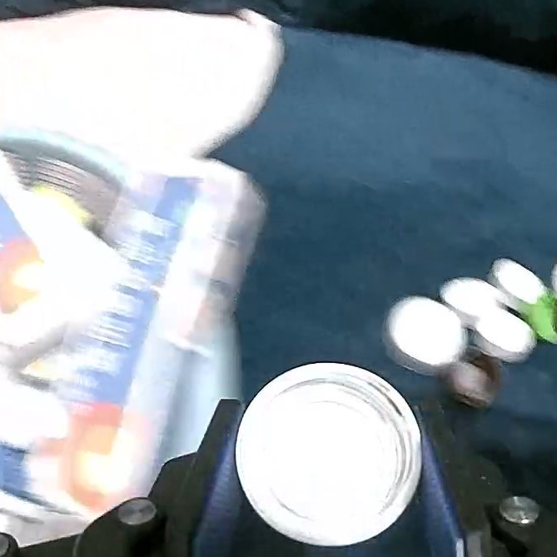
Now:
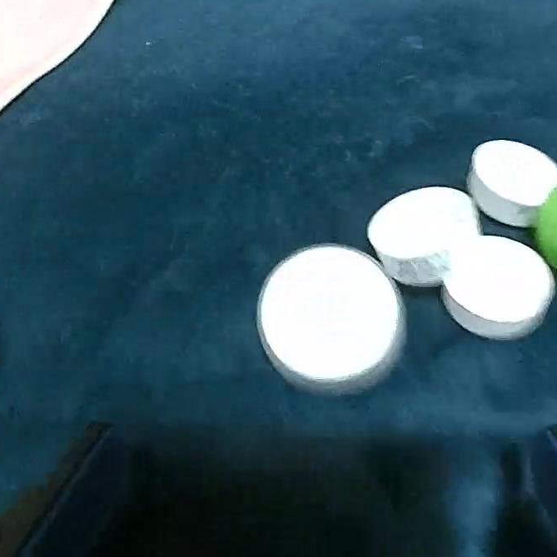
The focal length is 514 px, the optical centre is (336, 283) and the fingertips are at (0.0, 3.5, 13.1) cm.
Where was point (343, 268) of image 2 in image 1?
[435, 310]
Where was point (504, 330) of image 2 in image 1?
[507, 356]
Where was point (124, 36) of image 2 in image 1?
[277, 122]
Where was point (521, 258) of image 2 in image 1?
[520, 326]
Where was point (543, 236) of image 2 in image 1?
[534, 319]
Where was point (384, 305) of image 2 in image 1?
[453, 332]
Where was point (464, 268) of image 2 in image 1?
[490, 323]
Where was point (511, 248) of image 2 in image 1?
[515, 320]
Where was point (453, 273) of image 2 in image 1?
[485, 324]
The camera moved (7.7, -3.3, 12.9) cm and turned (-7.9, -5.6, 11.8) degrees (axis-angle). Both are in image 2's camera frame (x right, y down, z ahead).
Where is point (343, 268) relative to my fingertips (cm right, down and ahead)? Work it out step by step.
In image 1: (435, 310)
Lens distortion: small
Corrected for the turn = (435, 310) rotated by (7.9, 5.6, -11.8) degrees = (485, 212)
Parallax in x = 485 − 343 = 142 px
Pixels from centre = 485 − 336 = 149 px
Depth = (focal length × move right − pixels from centre × move ahead) ÷ parallax = (514 × 7.7 − 149 × 12.9) ÷ 142 = (3957.8 − 1922.1) ÷ 142 = 2035.7 ÷ 142 = 14.3 cm
Right of the camera = (x − centre x) × depth ÷ focal length = (343 − 336) × 14.3 ÷ 514 = 0.2 cm
Down from the camera = (y − centre y) × depth ÷ focal length = (268 − 283) × 14.3 ÷ 514 = -0.4 cm
From the fingertips = (right, down, depth) − fingertips = (0.2, -0.4, 14.3) − (0.0, 3.5, 13.1) = (0.2, -3.9, 1.2) cm
Would the fingertips close on that exact spot? no
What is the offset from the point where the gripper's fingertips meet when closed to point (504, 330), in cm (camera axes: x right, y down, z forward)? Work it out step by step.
In image 1: (507, 356)
Lens distortion: small
Corrected for the turn = (507, 356) rotated by (7.9, 5.6, -11.8) degrees = (568, 244)
Parallax in y = 244 − 330 = -86 px
Pixels from centre = 244 − 283 = -39 px
Depth = (focal length × move down − pixels from centre × move ahead) ÷ parallax = (514 × (-3.3) − (-39) × 12.9) ÷ (-86) = (-1696.2 − (-503.1)) ÷ (-86) = -1193.1 ÷ (-86) = 13.9 cm
Right of the camera ≈ 4.8 cm
Down from the camera ≈ 1.3 cm
From the fingertips = (right, down, depth) − fingertips = (4.8, 1.3, 13.9) − (0.0, 3.5, 13.1) = (4.8, -2.2, 0.8) cm
Would the fingertips close on that exact spot? no
